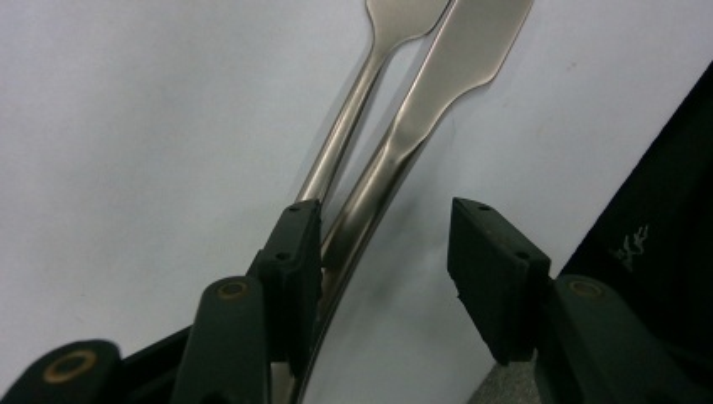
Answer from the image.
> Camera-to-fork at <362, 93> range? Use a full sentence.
Looking through the camera, the fork at <362, 93> is about 0.110 meters away.
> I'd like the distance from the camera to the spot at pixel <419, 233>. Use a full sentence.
From where the picture was taken, the spot at pixel <419, 233> is about 0.117 meters away.
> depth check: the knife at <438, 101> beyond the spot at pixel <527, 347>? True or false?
True
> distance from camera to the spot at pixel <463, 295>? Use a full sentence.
The camera sees the spot at pixel <463, 295> at a depth of 0.090 meters.
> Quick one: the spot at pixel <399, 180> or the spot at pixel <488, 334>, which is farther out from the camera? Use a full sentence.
Of the spot at pixel <488, 334> and the spot at pixel <399, 180>, the one sitting further away is the spot at pixel <399, 180>.
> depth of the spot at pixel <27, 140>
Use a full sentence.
The camera sees the spot at pixel <27, 140> at a depth of 0.112 meters.
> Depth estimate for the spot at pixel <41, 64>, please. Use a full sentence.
The distance from the camera to the spot at pixel <41, 64> comes out to 0.108 meters.
